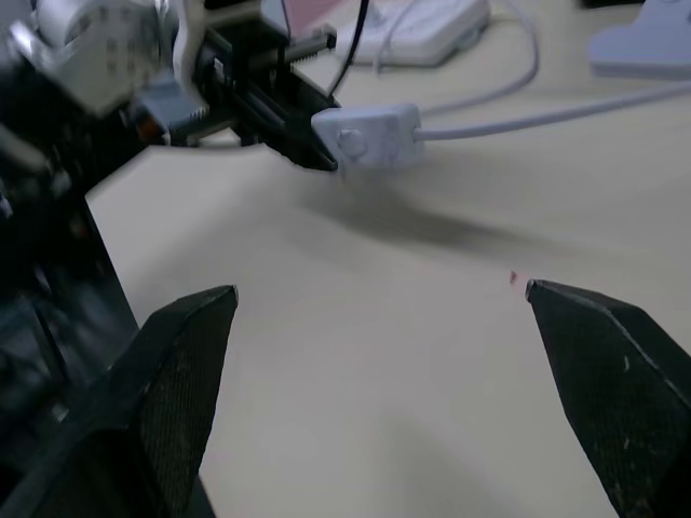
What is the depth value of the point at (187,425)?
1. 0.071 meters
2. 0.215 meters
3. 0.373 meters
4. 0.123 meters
1
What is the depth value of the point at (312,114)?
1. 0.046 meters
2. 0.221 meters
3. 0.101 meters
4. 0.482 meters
2
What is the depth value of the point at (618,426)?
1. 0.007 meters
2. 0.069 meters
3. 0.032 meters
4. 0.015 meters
2
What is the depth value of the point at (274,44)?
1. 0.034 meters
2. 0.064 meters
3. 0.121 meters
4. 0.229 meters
4
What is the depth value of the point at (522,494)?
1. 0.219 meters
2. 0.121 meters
2
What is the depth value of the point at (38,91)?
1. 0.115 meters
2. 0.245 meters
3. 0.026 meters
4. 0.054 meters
2
